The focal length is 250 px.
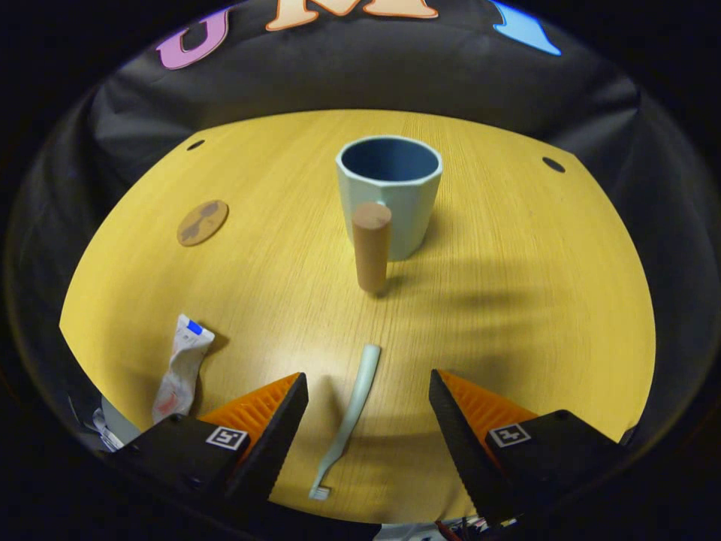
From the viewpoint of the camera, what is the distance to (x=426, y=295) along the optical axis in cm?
19.9

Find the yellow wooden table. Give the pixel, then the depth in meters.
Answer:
(526, 300), 0.188 meters

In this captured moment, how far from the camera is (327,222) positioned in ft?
0.824

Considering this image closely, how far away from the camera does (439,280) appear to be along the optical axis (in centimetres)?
20.6

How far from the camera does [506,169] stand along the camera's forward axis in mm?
303

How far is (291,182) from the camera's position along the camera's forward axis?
0.296 meters

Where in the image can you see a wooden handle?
(371,246)

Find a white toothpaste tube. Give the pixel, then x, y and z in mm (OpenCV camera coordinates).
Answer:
(182, 367), at (-158, 94, 152)

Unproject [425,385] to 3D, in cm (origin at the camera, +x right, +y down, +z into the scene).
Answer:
(4.9, 9.8, 15.9)

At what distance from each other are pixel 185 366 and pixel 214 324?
0.056 metres

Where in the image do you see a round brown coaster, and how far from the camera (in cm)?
(202,223), 26.1 cm

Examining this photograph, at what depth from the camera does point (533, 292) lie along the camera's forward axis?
0.192 metres

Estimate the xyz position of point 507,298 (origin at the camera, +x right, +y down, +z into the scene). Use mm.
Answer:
(135, 29, 191)

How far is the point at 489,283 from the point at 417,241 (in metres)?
0.082

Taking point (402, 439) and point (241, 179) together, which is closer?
point (402, 439)

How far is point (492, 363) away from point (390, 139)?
22.7 centimetres

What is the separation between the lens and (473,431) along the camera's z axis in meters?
0.070

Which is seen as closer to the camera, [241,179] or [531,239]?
[531,239]

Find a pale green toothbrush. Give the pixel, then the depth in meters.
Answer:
[348,418], 0.145 meters

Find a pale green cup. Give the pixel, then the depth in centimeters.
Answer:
(389, 192), 14.2 centimeters

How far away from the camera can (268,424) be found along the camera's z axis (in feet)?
0.265

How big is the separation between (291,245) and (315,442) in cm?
20.7
